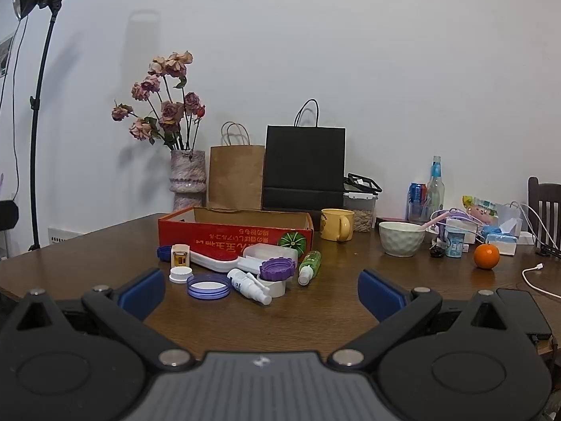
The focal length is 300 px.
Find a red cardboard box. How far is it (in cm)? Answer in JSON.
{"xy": [230, 230], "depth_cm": 59.5}
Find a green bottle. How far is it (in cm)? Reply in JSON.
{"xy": [309, 266], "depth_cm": 50.2}
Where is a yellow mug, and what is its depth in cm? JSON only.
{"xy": [336, 227], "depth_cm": 77.7}
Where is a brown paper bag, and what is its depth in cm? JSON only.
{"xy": [236, 167], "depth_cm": 100.9}
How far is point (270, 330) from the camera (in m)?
0.34
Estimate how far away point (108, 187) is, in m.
1.20
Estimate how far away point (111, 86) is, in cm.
114.6
